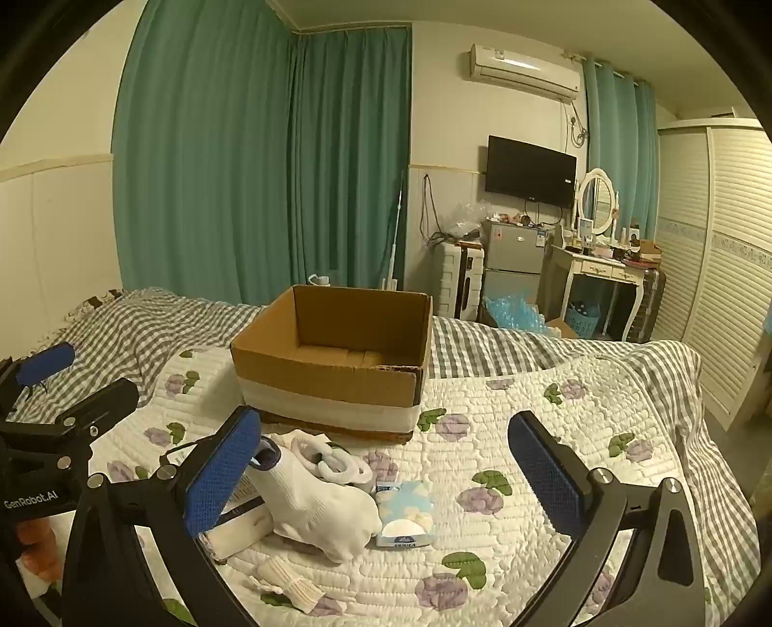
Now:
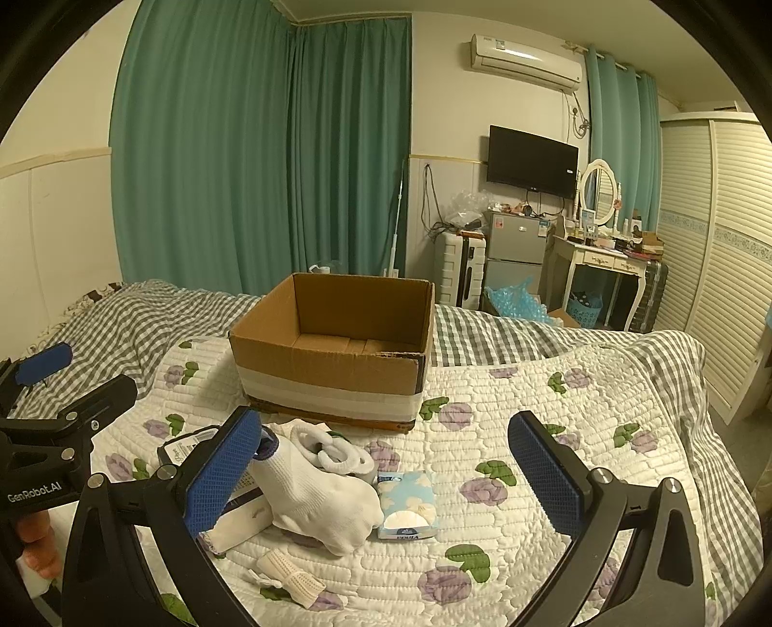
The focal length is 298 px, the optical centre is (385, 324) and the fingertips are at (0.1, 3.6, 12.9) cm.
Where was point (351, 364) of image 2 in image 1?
[350, 376]
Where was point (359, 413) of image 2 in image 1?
[358, 424]
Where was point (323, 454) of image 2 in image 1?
[323, 464]
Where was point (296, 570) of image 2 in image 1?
[296, 577]
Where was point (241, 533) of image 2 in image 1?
[242, 540]
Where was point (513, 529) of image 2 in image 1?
[508, 537]
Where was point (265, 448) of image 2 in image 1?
[267, 458]
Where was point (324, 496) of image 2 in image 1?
[324, 505]
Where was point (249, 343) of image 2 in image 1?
[250, 355]
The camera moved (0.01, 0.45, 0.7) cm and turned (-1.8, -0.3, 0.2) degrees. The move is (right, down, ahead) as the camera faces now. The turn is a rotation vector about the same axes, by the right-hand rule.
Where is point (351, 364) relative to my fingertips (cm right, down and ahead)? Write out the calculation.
In image 1: (350, 376)
Lens distortion: small
With the camera's turn undone = (350, 376) rotated by (1.8, 0.3, -0.2) degrees = (352, 366)
Disparity in y = 366 - 364 = 2 px, too small to triangulate
Depth by eye ≈ 27.7 cm
Right of the camera = (x - centre x) × depth / focal length = (351 - 385) × 27.7 / 298 = -3.2 cm
Down from the camera = (y - centre y) × depth / focal length = (364 - 324) × 27.7 / 298 = 3.7 cm
From the fingertips = (right, down, depth) - fingertips = (-3.2, 3.7, 27.7) - (0.1, 3.6, 12.9) = (-3.3, 0.1, 14.8) cm
Between the fingers? no
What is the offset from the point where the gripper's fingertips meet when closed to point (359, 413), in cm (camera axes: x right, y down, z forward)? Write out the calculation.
In image 1: (358, 424)
Lens distortion: small
With the camera's turn undone = (358, 424) rotated by (1.8, 0.3, -0.2) degrees = (360, 414)
Disparity in x = 360 - 359 = 1 px, too small to triangulate
Depth by eye ≈ 30.9 cm
Right of the camera ≈ -2.9 cm
Down from the camera ≈ 9.5 cm
From the fingertips = (right, down, depth) - fingertips = (-2.9, 9.5, 30.9) - (0.1, 3.6, 12.9) = (-3.0, 5.9, 18.0) cm
Between the fingers? no
